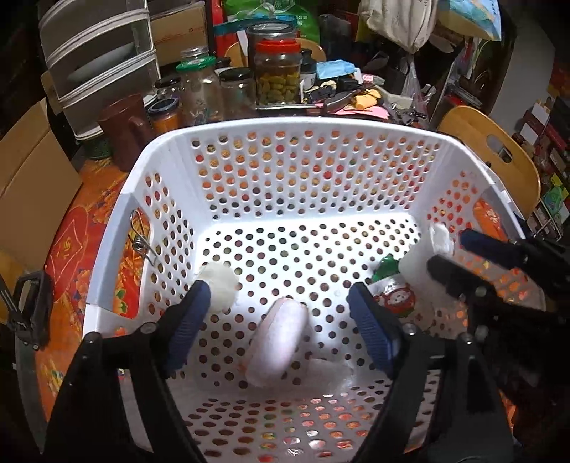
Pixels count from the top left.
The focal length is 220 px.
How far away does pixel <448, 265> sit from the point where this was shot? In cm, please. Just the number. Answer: 11.5
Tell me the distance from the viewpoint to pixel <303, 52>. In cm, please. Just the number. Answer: 42.8
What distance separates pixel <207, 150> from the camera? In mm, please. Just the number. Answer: 168
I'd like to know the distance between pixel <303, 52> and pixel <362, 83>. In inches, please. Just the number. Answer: 6.8
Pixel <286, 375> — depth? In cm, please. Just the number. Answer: 15.4
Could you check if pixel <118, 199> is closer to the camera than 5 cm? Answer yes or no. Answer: No.
